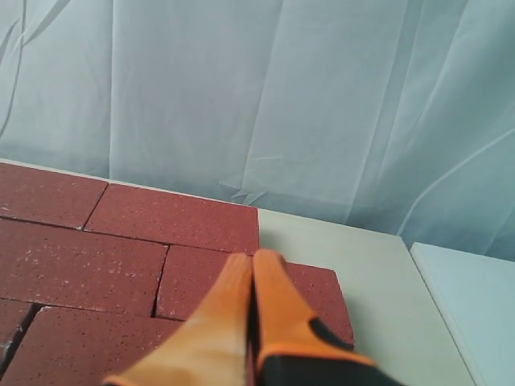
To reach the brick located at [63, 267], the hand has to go left.
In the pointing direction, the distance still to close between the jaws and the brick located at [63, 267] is 29.8 centimeters.
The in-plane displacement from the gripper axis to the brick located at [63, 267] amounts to 22.0 centimeters to the left and 18.8 centimeters down.
